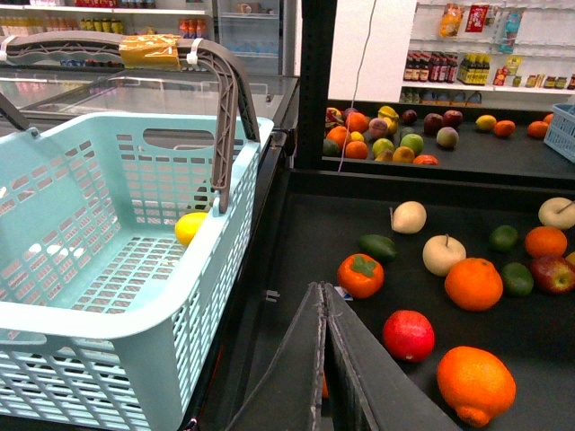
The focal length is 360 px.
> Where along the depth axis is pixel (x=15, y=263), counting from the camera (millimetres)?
376 millimetres
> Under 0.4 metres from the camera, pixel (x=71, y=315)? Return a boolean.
True
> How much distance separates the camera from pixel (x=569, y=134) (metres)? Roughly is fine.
1.33 metres
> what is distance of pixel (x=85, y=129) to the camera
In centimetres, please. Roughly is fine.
49 centimetres
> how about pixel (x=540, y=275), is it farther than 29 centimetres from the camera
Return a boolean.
True
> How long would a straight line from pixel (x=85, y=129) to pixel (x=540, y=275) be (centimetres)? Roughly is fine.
84 centimetres
